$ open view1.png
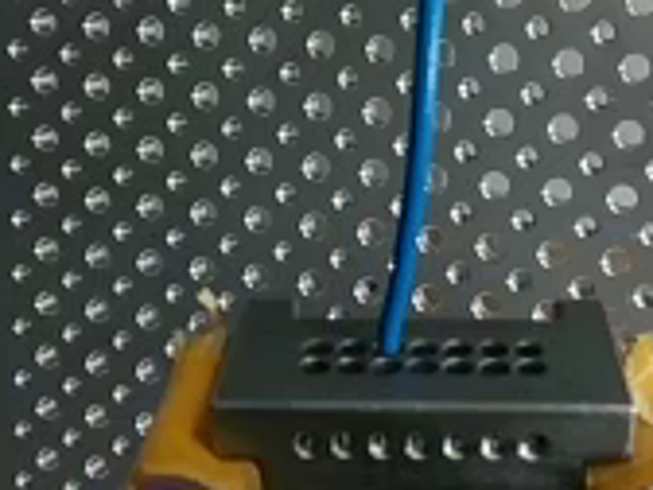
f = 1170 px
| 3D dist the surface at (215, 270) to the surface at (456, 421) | 299 millimetres |
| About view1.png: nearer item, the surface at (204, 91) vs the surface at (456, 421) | the surface at (456, 421) |
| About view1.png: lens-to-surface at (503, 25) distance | 355 millimetres |
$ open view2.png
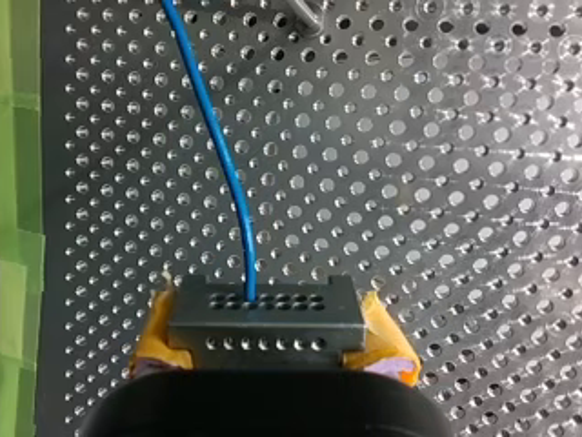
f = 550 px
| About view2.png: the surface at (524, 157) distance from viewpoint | 336 millimetres |
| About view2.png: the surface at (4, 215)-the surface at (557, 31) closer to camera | the surface at (557, 31) |
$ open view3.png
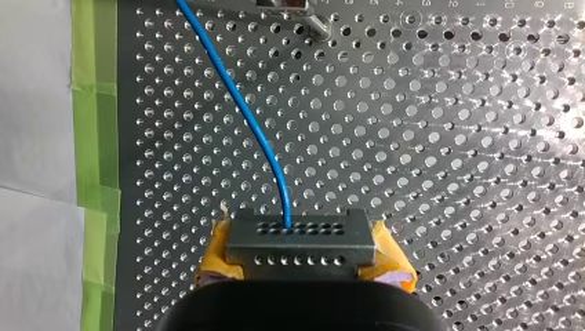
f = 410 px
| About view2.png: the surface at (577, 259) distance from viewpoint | 340 millimetres |
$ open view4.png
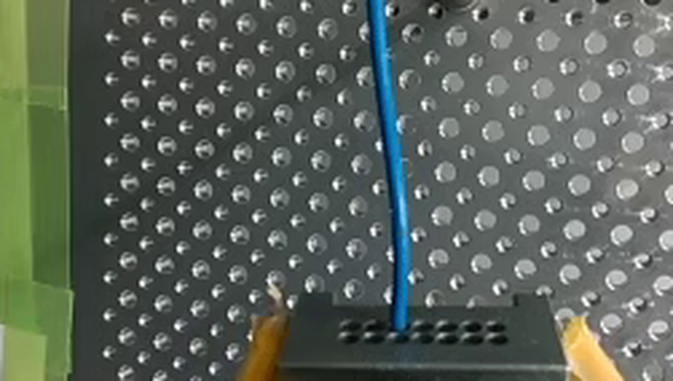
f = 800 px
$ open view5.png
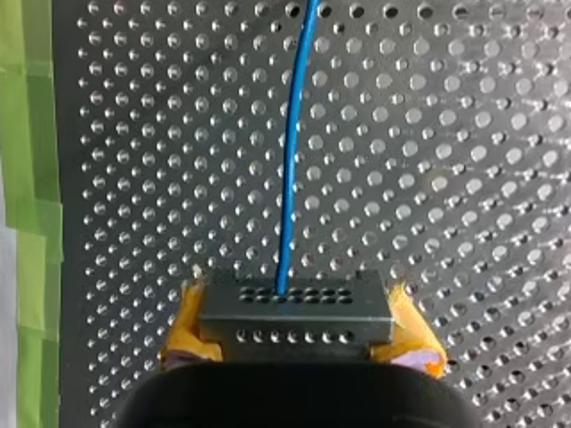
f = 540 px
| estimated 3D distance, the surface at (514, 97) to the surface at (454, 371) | 178 millimetres |
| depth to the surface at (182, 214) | 384 millimetres |
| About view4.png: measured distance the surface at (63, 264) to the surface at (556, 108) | 264 millimetres |
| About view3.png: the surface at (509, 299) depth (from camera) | 349 millimetres |
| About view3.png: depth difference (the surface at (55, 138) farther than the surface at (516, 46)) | 113 millimetres |
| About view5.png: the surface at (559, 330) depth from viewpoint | 332 millimetres |
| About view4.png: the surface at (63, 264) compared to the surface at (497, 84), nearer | the surface at (497, 84) |
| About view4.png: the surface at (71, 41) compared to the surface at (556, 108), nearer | the surface at (556, 108) |
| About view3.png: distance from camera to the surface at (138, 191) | 415 millimetres |
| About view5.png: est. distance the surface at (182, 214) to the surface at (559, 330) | 259 millimetres |
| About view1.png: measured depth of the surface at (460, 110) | 366 millimetres |
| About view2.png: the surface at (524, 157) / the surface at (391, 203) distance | 81 millimetres |
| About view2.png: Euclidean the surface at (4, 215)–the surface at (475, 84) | 349 millimetres |
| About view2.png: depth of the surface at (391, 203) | 355 millimetres |
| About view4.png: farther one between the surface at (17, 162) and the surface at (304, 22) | the surface at (17, 162) |
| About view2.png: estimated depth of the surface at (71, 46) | 381 millimetres |
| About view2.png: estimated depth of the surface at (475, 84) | 335 millimetres |
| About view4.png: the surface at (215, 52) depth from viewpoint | 394 millimetres |
